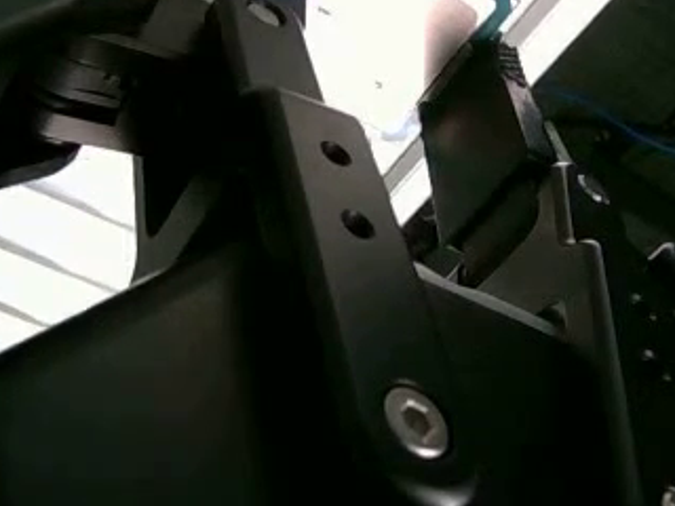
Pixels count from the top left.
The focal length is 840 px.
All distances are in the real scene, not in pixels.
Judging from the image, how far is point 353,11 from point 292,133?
My estimate is 65 millimetres.
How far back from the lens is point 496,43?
Depth: 153 millimetres.
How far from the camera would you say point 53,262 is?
Roughly 367 millimetres.
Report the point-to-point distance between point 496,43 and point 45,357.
It comes to 112 millimetres.
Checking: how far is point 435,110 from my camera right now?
Roughly 159 millimetres.
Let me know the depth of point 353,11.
About 145 millimetres from the camera.
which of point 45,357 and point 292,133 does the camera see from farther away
Point 292,133, by depth.
